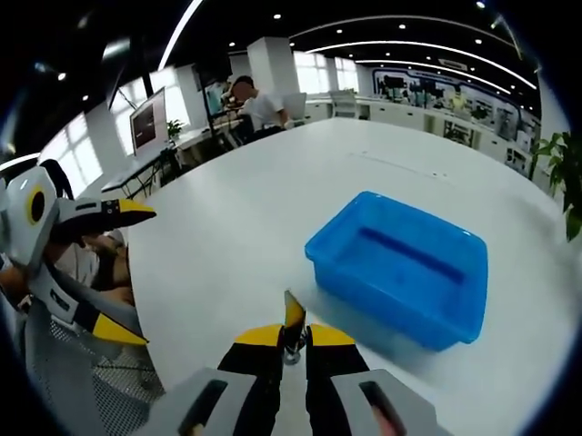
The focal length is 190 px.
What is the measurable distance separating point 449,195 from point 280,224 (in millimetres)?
337

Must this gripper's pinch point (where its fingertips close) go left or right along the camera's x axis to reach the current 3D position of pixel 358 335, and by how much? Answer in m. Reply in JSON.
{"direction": "right", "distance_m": 0.055}

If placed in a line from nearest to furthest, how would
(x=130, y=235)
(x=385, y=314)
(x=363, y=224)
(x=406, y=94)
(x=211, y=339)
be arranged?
(x=385, y=314)
(x=211, y=339)
(x=363, y=224)
(x=130, y=235)
(x=406, y=94)

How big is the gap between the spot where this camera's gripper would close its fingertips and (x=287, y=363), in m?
0.058

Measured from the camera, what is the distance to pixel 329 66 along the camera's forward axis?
4.061 m

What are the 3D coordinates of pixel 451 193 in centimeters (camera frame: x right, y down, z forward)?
(32.3, -7.4, 29.1)

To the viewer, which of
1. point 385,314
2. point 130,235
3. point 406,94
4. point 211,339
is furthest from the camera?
point 406,94

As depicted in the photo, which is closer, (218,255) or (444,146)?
(218,255)

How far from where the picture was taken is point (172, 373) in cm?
12.7

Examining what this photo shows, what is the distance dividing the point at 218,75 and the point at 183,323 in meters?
1.885

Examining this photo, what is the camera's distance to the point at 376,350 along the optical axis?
135 mm

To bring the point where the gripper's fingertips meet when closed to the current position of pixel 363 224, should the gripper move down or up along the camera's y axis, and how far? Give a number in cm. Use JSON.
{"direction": "up", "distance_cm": 6.8}

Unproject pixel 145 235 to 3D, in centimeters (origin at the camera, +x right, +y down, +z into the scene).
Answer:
(-32.4, 1.3, 33.1)

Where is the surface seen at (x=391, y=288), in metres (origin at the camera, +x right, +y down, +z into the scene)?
(0.103, 0.062, 0.178)

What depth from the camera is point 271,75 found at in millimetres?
2727

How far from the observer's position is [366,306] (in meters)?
0.157

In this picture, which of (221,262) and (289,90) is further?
(289,90)

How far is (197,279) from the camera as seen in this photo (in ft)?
0.745

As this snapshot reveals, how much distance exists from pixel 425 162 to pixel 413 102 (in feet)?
16.072

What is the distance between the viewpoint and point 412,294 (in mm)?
166

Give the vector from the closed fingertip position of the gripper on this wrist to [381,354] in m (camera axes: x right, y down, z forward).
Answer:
(0.073, 0.048, 0.005)

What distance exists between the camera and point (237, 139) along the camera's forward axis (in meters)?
2.097

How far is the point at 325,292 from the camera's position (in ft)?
0.629

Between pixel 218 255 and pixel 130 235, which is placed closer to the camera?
pixel 218 255

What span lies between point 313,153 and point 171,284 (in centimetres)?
47.6

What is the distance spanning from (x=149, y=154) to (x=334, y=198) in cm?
71.6

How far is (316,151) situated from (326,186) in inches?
8.83
